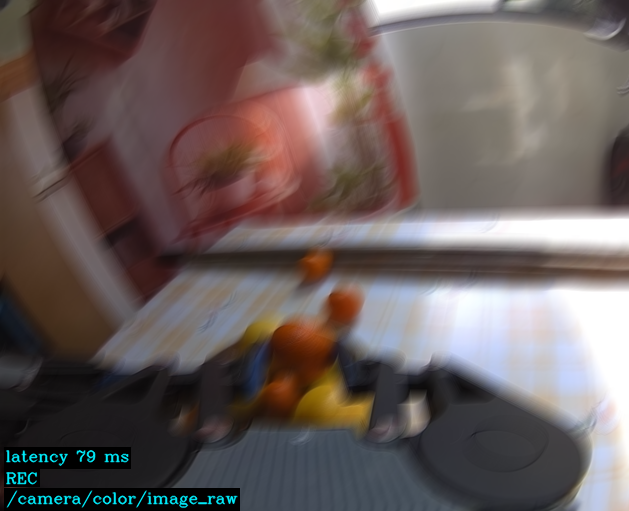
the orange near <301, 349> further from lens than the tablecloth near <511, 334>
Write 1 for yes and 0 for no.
0

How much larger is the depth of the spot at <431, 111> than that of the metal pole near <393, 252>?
695 mm

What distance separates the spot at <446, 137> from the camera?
1095 mm

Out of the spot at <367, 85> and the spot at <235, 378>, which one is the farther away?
the spot at <367, 85>

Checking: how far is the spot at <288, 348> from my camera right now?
137 mm

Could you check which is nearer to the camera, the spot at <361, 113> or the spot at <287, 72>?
the spot at <287, 72>

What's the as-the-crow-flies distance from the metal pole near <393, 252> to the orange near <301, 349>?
257 mm

